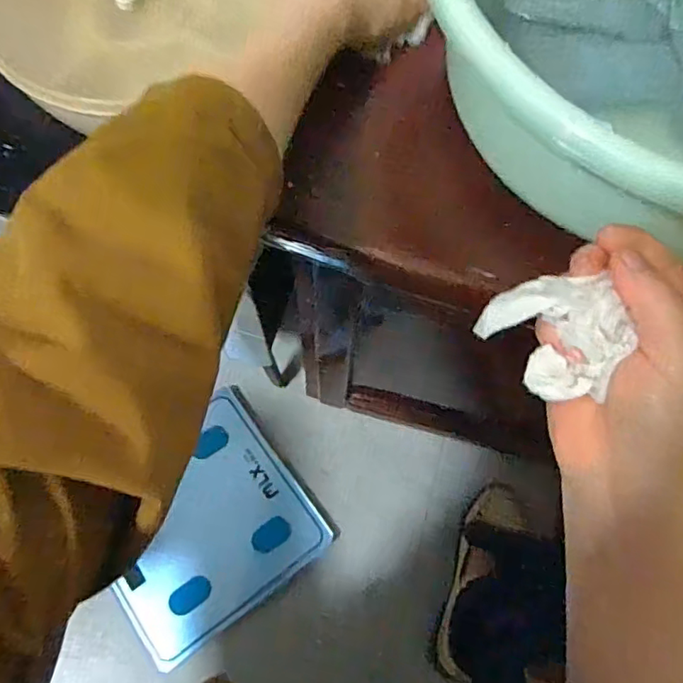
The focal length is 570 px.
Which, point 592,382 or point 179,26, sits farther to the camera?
point 179,26

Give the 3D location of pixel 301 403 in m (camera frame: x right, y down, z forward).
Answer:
(-0.061, 0.095, 0.864)

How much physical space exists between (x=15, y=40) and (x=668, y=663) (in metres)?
0.640

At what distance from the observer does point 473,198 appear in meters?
0.464

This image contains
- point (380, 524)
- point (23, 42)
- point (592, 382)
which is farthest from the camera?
point (380, 524)

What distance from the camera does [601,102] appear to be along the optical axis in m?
0.382

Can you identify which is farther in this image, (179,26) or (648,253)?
(179,26)

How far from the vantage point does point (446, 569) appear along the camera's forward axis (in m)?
0.768

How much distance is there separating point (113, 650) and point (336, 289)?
548 millimetres

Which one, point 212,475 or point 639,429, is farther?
point 212,475

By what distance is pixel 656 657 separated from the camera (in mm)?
252

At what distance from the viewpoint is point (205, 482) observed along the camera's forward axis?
0.804 m

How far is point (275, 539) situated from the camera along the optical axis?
30.96 inches

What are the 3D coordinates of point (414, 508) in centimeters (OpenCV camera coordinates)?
(10.4, 23.9, 81.0)

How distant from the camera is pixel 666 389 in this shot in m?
0.240

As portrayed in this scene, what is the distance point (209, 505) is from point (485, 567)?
38.2 centimetres

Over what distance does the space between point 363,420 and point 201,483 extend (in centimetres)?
25.1

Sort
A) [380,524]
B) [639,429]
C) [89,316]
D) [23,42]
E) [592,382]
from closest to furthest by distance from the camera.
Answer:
[89,316], [639,429], [592,382], [23,42], [380,524]

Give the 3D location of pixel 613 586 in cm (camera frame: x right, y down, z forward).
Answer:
(12.5, 11.2, 26.0)

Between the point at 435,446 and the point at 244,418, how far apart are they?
0.938 feet

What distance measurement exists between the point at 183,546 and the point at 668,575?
668 millimetres

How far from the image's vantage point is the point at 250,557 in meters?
0.779

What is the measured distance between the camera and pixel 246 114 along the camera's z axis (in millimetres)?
281
